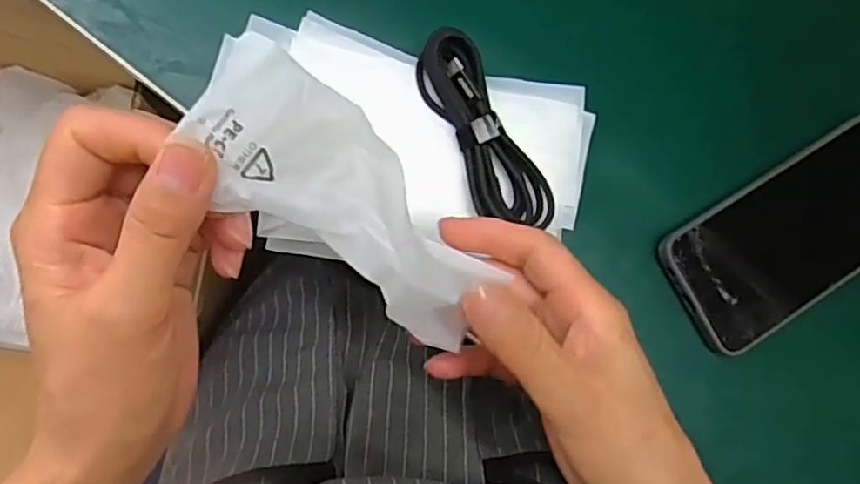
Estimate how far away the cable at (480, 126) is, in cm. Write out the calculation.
Edge pixels: (437, 29), (544, 229)
Physical size: about 12.2 cm
Size in pixels = sqrt((544 - 437)^2 + (229 - 29)^2) = 227 px
Focal length: about 620 px
Depth = focal length * physical size / size in pixels = 620 * 12.2 / 227 = 33.3 cm
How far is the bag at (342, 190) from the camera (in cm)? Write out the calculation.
Edge pixels: (219, 62), (509, 280)
Physical size: about 12.4 cm
Size in pixels = sqrt((509 - 219)^2 + (280 - 62)^2) = 363 px
Depth = focal length * physical size / size in pixels = 620 * 12.4 / 363 = 21.2 cm
